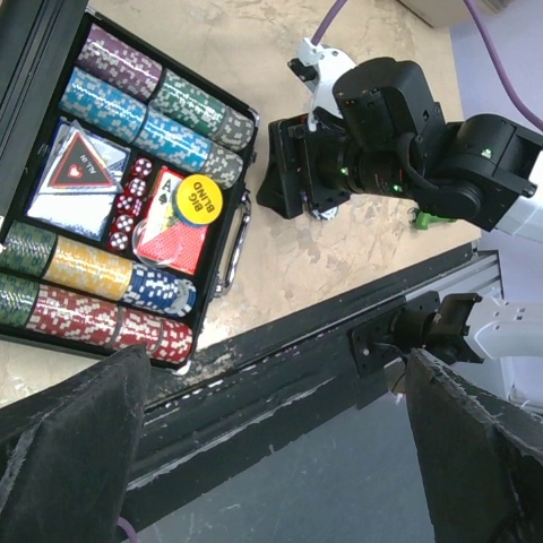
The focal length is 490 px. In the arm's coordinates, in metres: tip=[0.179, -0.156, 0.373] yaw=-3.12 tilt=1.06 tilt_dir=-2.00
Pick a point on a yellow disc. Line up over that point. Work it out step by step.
Yellow disc: at (198, 197)
Spot straight below the gripper: (53, 321)
Gap right in the picture ~ 0.130 m
Gap up in the picture ~ 0.122 m
Picture right, in the arm's axes = (cos(yaw), sin(yaw)) = (cos(-3.12), sin(-3.12)) = (-1.000, -0.022)
Picture up, in the arm's axes = (-sin(yaw), cos(yaw)) = (0.022, -1.000)
Move = gap right * picture right + gap up * picture up = 0.130 * (-1.000, -0.022) + 0.122 * (0.022, -1.000) = (-0.127, -0.125) m
Target = tip + move = (0.179, -0.156) + (-0.127, -0.125) = (0.052, -0.281) m
Length of the move = sqrt((-0.127)**2 + (-0.125)**2) = 0.178 m
Already lined up (within 0.02 m)? 0.178 >= 0.02, so no
